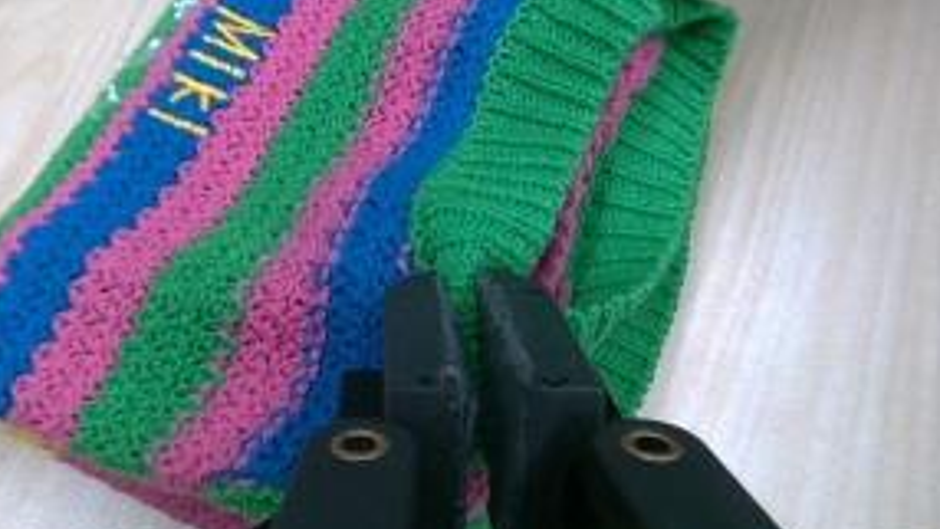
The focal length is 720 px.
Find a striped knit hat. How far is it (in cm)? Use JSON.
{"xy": [409, 96], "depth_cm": 15.0}
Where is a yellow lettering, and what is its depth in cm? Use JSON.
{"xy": [235, 27], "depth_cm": 16.1}
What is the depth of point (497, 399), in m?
0.086
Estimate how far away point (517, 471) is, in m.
0.077
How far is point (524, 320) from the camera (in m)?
0.088
